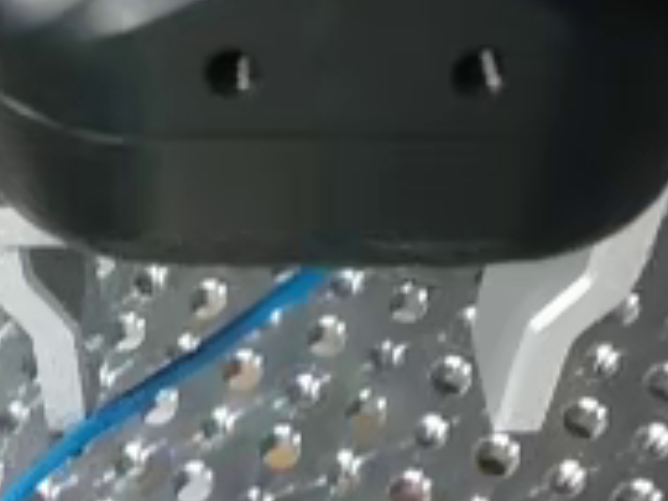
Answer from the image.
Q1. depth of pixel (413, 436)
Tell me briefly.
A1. The camera sees pixel (413, 436) at a depth of 23.8 cm.

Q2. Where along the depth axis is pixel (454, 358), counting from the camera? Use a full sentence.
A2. In this image, the depth of pixel (454, 358) is roughly 24.8 cm.

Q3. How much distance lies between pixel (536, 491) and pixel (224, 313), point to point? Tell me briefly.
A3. The distance separating pixel (536, 491) and pixel (224, 313) is roughly 7.7 cm.

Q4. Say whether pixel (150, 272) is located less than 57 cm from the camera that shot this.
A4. yes

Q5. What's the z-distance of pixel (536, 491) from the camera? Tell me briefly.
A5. The depth at pixel (536, 491) is 23.2 cm.

